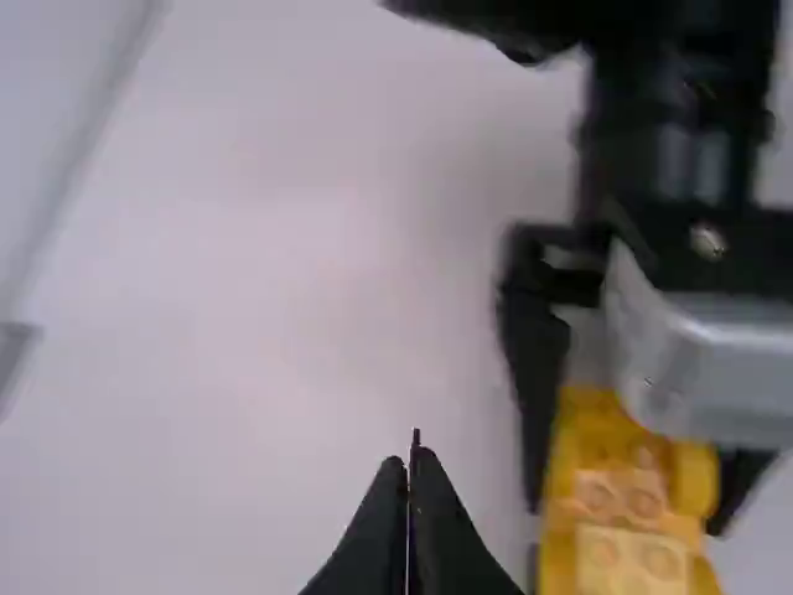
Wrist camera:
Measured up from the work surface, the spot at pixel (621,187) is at 0.096 m.
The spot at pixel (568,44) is 0.118 m above the work surface.
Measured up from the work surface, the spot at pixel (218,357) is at 0.000 m.
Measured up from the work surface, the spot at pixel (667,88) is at 0.110 m.
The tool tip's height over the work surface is 0.136 m.
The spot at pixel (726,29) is 0.115 m above the work surface.
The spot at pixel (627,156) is 0.100 m above the work surface.
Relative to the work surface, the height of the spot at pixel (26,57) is 0.075 m.
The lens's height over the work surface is 0.232 m.
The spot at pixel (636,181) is 0.100 m above the work surface.
